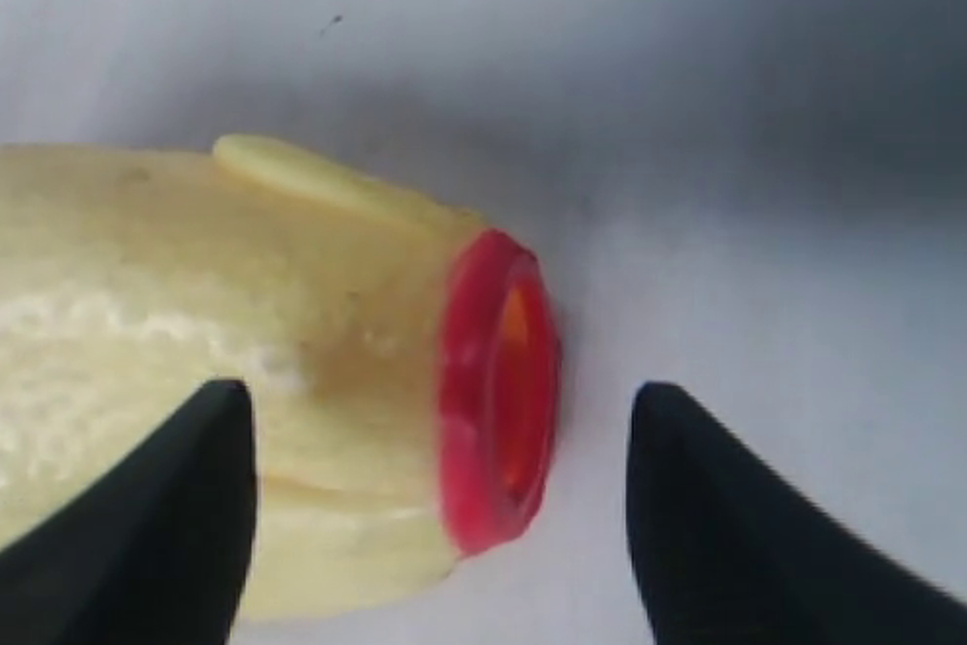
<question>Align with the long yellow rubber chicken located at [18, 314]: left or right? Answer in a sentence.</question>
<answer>To reach the long yellow rubber chicken located at [18, 314], the hand has to go left.</answer>
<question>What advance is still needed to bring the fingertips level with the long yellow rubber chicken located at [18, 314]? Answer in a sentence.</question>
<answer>Along the gripper's pointing direction, the long yellow rubber chicken located at [18, 314] lies ahead of the fingertips by 31 mm.</answer>
